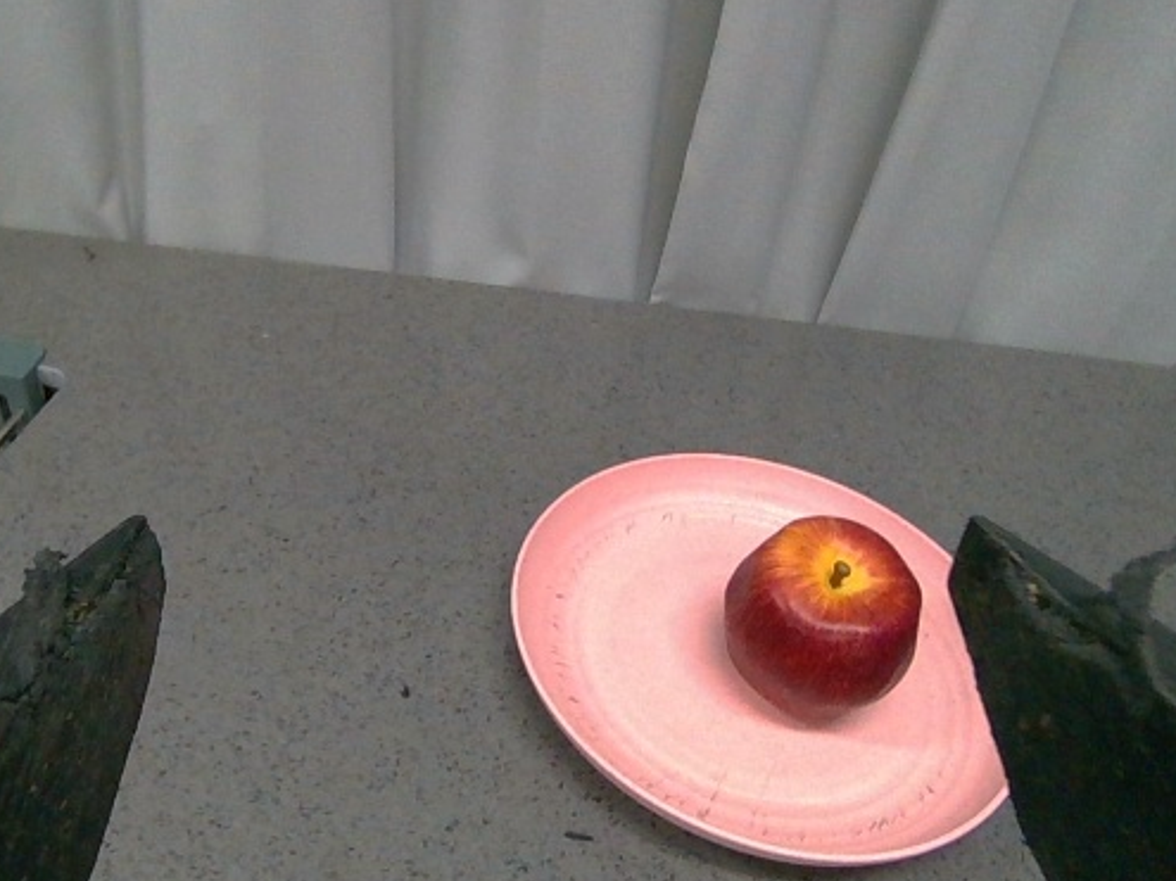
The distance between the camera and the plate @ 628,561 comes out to 0.485 meters.
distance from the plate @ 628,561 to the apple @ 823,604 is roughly 0.122 meters
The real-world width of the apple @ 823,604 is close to 0.082 meters.
